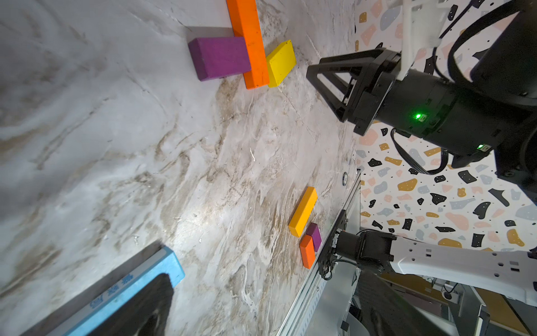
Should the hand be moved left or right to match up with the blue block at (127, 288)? left
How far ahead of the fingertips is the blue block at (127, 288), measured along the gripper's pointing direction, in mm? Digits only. 22
